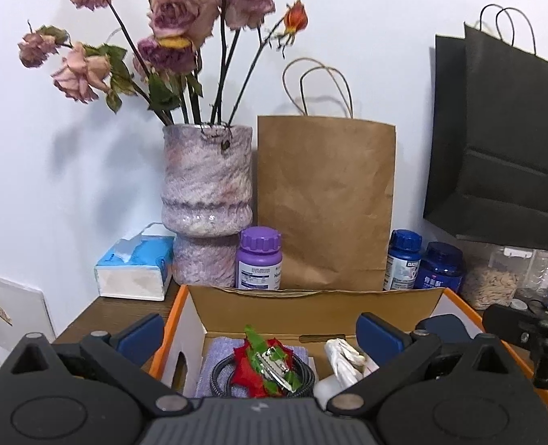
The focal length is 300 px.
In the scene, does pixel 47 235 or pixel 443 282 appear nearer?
pixel 443 282

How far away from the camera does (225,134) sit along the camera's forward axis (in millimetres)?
361

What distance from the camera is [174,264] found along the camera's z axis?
0.44 meters

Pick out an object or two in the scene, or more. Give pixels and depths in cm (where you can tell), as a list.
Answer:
- open cardboard box [283, 307]: 32.8 cm
- brown paper bag [323, 202]: 41.9 cm
- black bag [505, 133]: 33.5 cm
- coiled black cable [214, 379]
- wooden table [101, 315]: 34.4 cm

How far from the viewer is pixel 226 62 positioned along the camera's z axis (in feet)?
1.02

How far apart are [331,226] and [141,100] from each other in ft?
1.28

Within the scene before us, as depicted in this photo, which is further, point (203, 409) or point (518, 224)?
point (518, 224)

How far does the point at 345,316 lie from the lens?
33.9cm

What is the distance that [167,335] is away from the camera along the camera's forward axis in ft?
0.73

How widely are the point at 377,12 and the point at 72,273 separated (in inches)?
32.09

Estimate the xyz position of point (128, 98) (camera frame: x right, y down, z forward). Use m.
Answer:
(-0.260, -0.230, 0.467)

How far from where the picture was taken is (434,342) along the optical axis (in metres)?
0.08

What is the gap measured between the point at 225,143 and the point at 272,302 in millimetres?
196

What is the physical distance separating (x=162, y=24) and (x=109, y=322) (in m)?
0.36

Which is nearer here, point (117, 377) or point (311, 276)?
point (117, 377)

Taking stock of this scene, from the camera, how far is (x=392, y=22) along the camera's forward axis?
397mm

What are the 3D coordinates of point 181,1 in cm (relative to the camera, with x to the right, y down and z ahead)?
(-8.6, -21.7, 22.5)

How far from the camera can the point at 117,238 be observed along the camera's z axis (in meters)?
0.55
